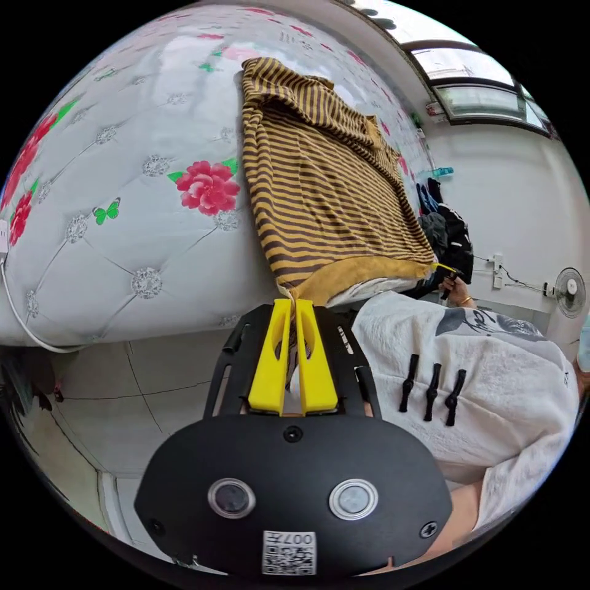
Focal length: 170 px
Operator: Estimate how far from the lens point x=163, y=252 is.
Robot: 131 millimeters.
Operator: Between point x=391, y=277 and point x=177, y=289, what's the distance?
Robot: 436 millimeters.
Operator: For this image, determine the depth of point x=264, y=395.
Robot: 62 millimeters.
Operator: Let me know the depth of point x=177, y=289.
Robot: 146 millimeters.
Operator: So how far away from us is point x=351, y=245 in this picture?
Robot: 282 millimeters.
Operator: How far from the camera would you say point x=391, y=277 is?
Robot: 398 millimeters.
